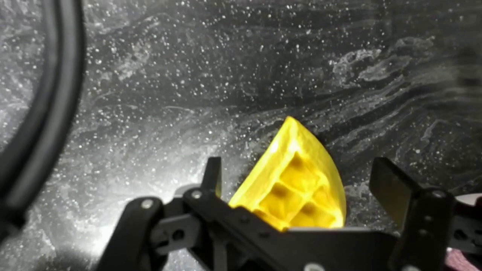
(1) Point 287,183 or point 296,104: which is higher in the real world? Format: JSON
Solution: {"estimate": "point 287,183"}
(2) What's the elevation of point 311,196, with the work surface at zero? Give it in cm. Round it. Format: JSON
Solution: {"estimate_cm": 4}
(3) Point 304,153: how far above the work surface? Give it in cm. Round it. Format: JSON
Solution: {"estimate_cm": 3}
